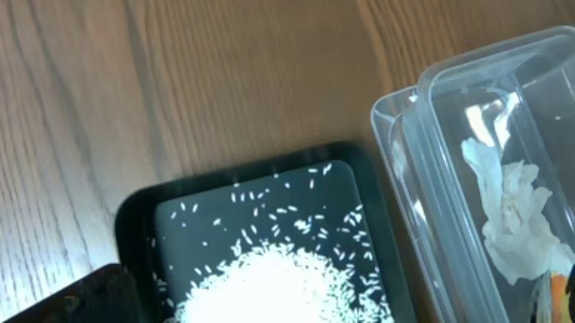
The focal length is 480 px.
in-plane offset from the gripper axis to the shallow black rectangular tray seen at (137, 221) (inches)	left by 6.3, down by 6.2
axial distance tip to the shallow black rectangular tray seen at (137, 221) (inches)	8.6
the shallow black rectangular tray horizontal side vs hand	left
